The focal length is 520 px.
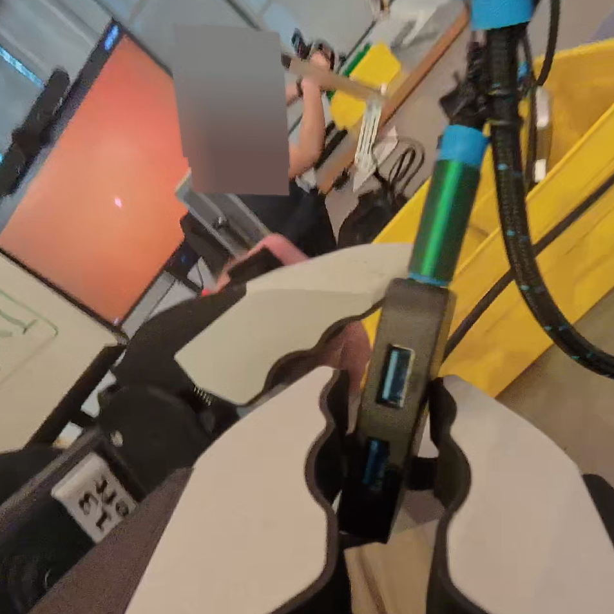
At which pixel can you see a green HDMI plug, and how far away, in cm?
(444, 215), 11.6 cm

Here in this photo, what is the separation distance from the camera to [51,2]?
4.67m

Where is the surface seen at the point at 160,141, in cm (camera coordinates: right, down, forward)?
(-85.7, -94.2, 370.9)

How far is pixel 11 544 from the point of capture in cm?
15.3

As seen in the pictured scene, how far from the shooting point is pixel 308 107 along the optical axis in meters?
1.93

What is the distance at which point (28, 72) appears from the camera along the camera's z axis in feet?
15.72

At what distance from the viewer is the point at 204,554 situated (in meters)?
0.07

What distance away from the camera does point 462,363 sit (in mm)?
360

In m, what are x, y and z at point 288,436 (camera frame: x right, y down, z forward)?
(-0.003, 0.026, 0.098)

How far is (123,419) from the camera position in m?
0.20

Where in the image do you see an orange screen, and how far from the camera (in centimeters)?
(89, 195), 380.1 centimeters

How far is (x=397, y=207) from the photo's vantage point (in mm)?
1012
